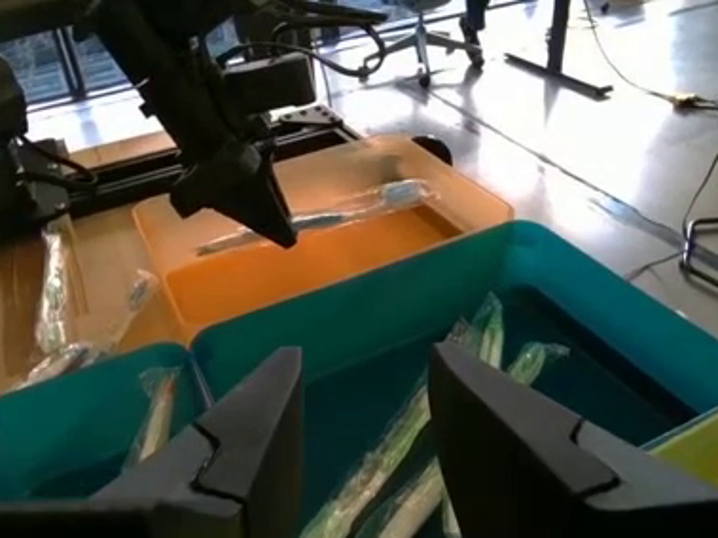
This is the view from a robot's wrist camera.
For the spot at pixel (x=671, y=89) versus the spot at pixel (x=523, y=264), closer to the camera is the spot at pixel (x=523, y=264).
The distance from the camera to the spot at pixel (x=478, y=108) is 2.9 metres.
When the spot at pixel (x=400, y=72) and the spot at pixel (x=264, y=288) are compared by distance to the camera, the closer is the spot at pixel (x=264, y=288).
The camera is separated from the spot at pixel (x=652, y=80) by 3.0 metres.
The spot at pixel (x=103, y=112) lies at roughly 3.1 metres from the camera.
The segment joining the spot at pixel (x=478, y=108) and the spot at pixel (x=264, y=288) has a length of 2.6 metres.
